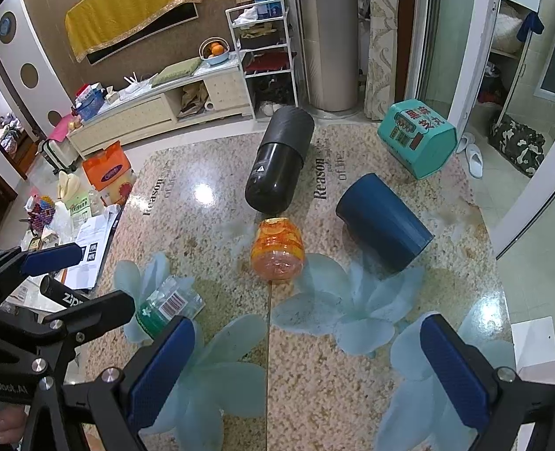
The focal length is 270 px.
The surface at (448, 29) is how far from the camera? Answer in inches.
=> 38.2 inches
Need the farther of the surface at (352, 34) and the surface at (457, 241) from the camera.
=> the surface at (352, 34)
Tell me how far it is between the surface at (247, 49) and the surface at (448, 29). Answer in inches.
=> 45.8 inches
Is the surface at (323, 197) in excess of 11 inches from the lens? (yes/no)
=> yes
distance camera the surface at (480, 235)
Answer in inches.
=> 12.4 inches
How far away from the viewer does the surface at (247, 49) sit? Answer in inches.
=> 52.6 inches
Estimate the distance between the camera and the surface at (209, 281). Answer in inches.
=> 14.3 inches
